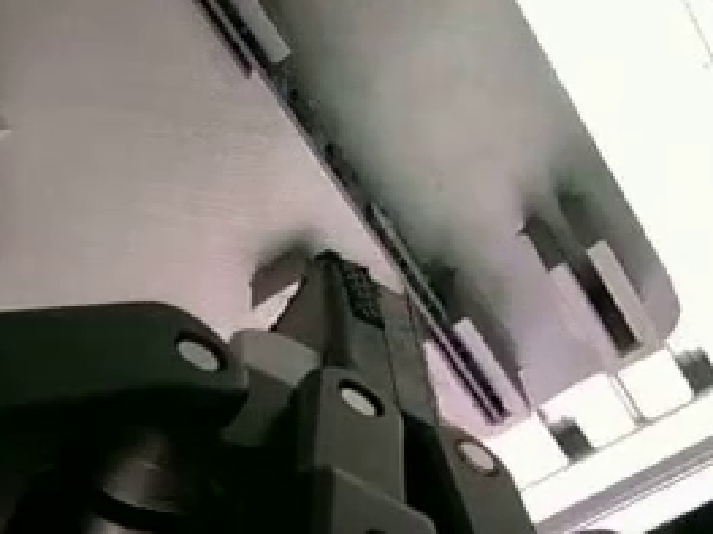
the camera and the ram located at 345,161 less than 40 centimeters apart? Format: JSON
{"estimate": true}

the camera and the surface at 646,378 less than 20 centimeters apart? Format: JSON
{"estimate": false}

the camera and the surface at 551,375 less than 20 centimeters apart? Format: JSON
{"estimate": false}

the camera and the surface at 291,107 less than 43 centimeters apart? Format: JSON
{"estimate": true}

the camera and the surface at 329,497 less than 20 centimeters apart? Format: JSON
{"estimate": true}

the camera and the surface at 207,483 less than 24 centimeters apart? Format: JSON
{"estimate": true}

